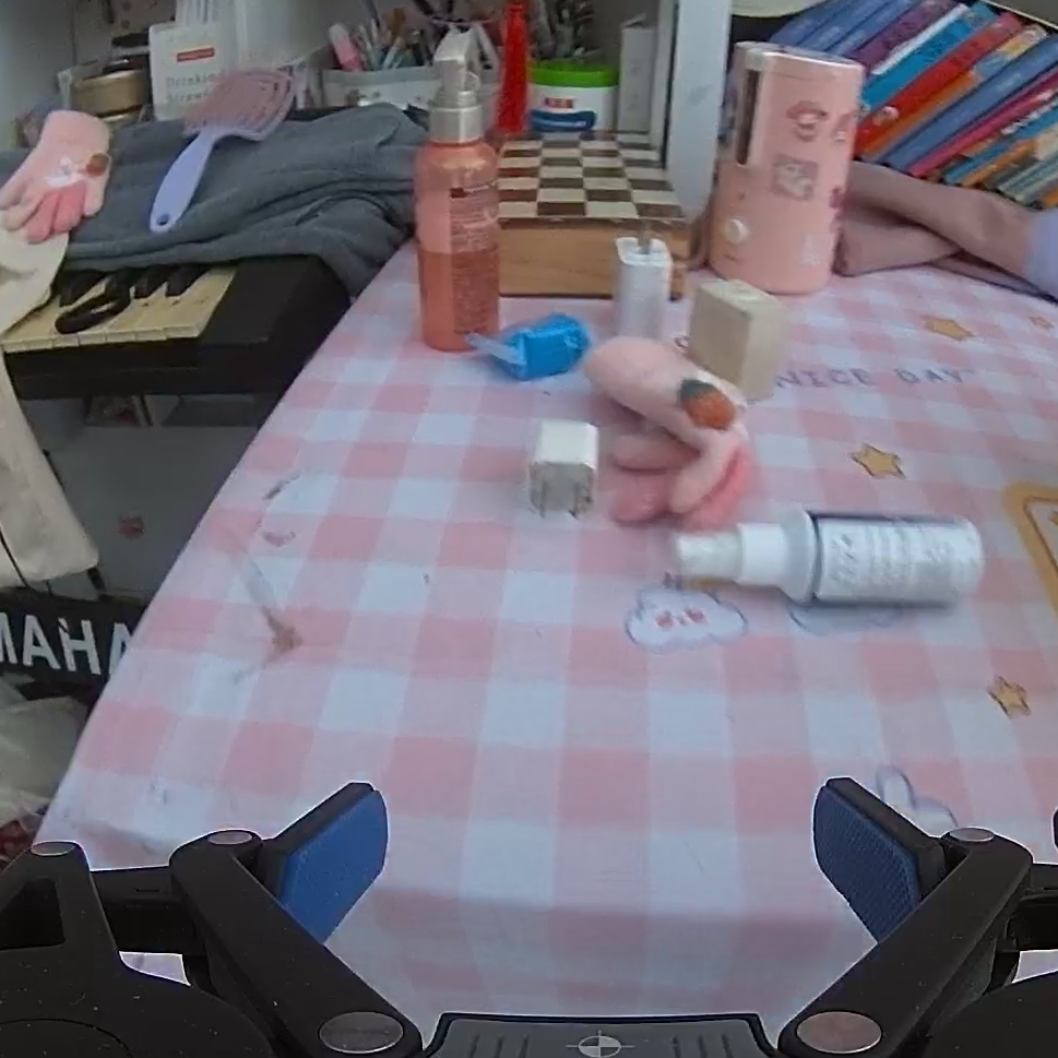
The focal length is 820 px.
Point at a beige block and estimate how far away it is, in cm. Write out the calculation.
Pixel: (737, 339)
Edge pixels: (689, 329), (785, 348)
Apparent size = sqrt((785 - 689)**2 + (348 - 329)**2) = 98 px
Actual size ~ 4.9 cm
Depth = focal length * actual size / apparent size = 820 * 4.9 / 98 = 41.0 cm
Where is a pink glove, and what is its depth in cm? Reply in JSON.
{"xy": [57, 186], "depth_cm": 46.8}
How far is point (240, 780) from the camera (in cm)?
22.9
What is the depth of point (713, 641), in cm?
28.4
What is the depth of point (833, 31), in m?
0.58
